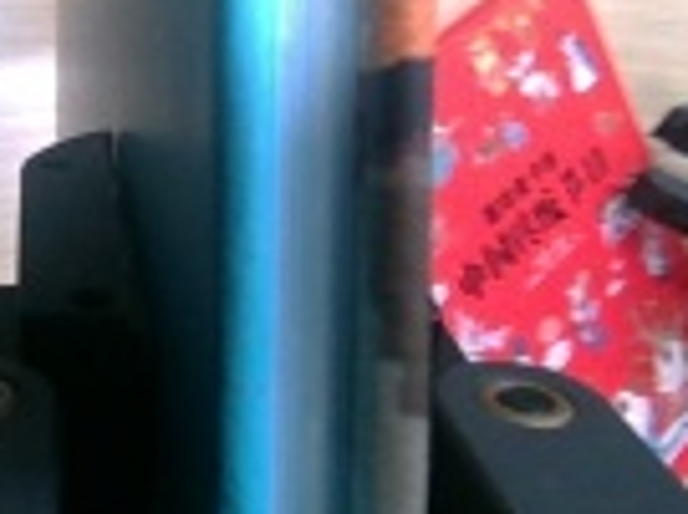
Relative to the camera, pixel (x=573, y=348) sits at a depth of 52 cm.
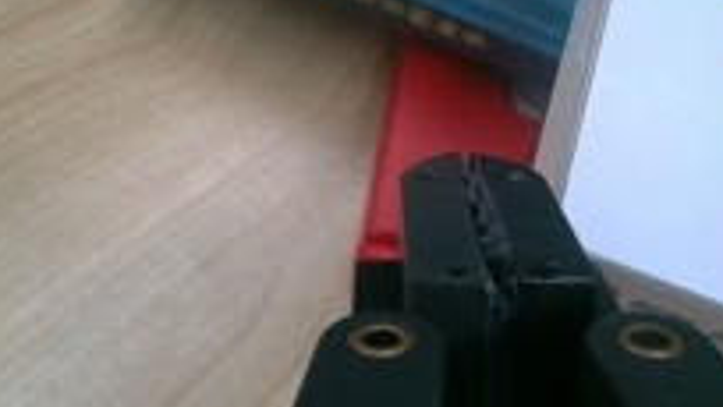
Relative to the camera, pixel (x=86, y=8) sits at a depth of 14 cm.
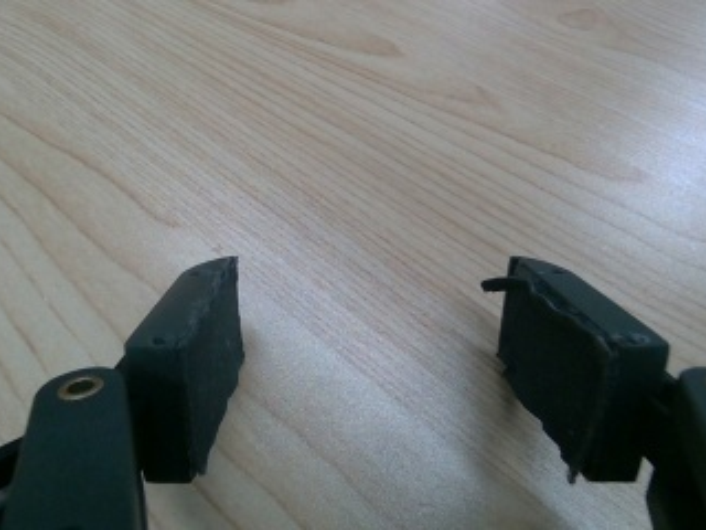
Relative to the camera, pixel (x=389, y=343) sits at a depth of 11 cm.
